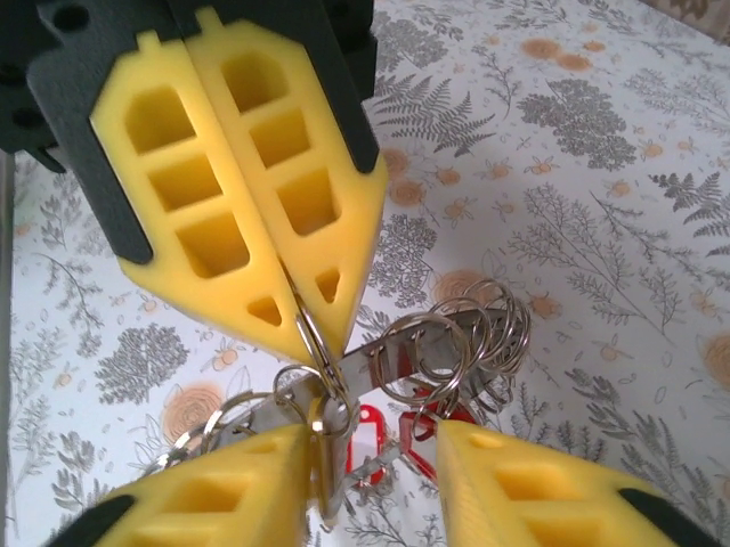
distance to the point at (459, 87) minus distance to the point at (49, 385)	0.150 m
point-to-point distance the point at (72, 121)–the point at (237, 388)	0.235 m
camera depth of the point at (303, 481)	0.079 m
